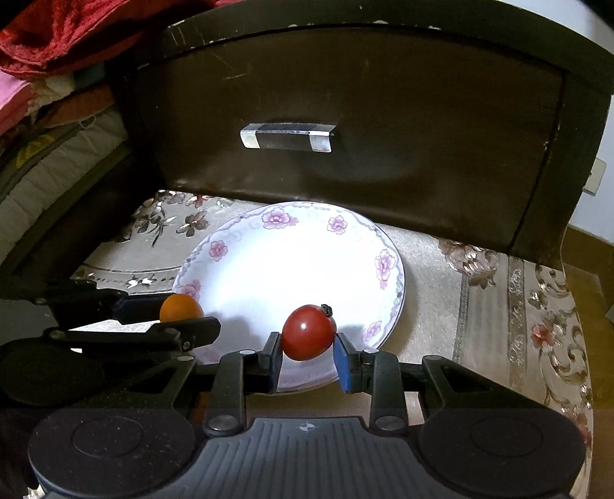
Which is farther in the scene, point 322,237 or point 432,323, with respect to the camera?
point 322,237

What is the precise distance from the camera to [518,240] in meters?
0.213

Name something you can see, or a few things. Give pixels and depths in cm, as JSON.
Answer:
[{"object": "red tomato", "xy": [309, 332], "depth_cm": 13.4}, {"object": "orange tomato", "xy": [180, 307], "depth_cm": 16.5}]

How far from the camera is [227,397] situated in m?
0.067

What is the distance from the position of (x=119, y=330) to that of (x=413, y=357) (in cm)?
25.9

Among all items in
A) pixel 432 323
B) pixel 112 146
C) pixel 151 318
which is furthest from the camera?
pixel 112 146

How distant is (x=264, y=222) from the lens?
269 mm

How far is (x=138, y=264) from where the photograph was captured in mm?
284

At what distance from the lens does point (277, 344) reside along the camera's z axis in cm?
11.9

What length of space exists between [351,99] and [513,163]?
0.460ft

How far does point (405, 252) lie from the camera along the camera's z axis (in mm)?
247

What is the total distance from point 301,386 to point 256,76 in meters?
0.247

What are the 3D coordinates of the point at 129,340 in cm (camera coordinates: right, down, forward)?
(-7.8, 3.1, 10.4)

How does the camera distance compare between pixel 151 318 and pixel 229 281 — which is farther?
pixel 229 281

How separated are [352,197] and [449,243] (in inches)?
4.05

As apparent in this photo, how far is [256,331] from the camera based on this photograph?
210mm

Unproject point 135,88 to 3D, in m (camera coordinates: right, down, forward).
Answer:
(-0.218, -0.228, 0.251)

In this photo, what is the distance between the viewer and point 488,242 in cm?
23.2
